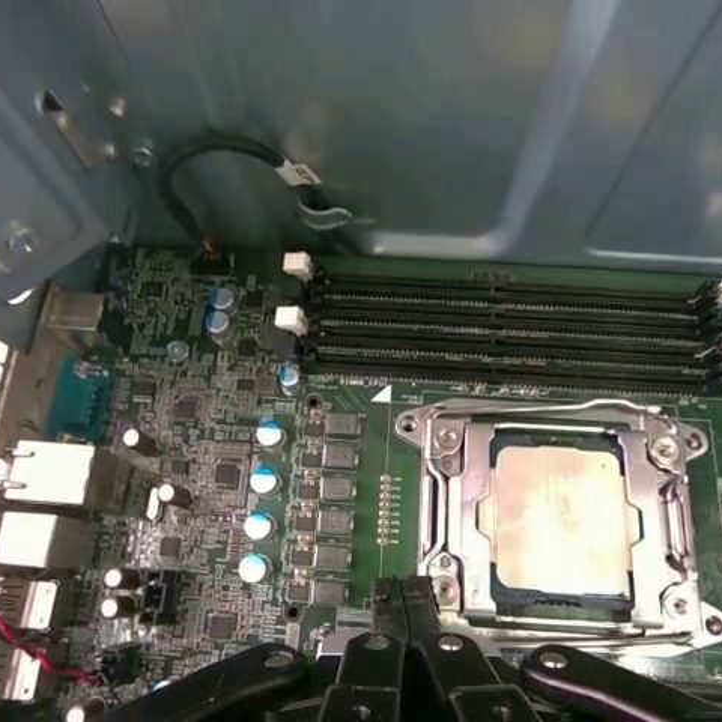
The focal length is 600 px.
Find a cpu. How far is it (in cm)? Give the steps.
Pixel: (557, 519)
Endpoints: (478, 515), (633, 524)
Size in the image = √((633 - 478)² + (524 - 515)²) = 155 px
True size ≈ 4.7 cm
Distance from the camera = focal length · true size / size in the image = 600 · 4.7 / 155 = 18.2 cm
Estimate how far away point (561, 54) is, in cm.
13.6
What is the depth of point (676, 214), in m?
0.187
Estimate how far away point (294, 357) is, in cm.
19.1
